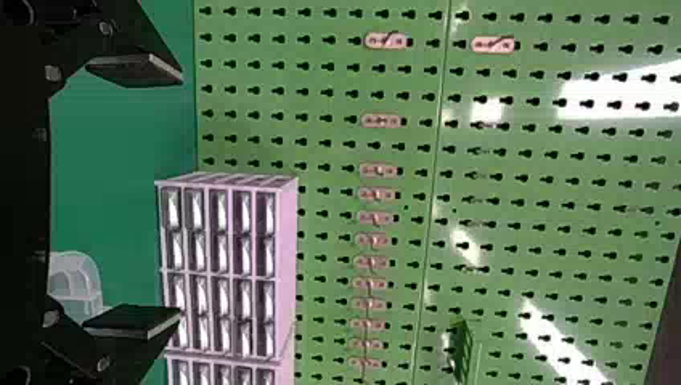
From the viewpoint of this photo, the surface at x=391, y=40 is 25.8 in away.
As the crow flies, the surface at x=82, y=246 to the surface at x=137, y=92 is 9.7 in.
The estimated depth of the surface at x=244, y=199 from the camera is 23.1 in.
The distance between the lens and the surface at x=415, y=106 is 26.8 in.
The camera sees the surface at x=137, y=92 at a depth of 21.4 in.
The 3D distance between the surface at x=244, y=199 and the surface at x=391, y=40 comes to 15.8 in.
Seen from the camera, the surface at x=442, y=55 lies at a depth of 25.9 in.
